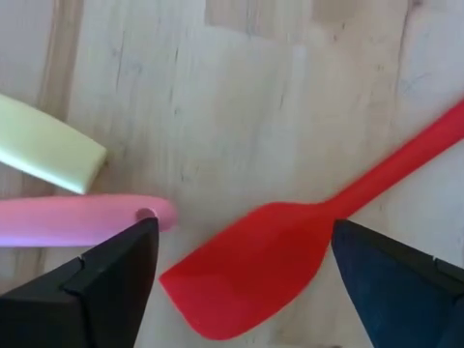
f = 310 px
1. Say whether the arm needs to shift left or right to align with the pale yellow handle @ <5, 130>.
left
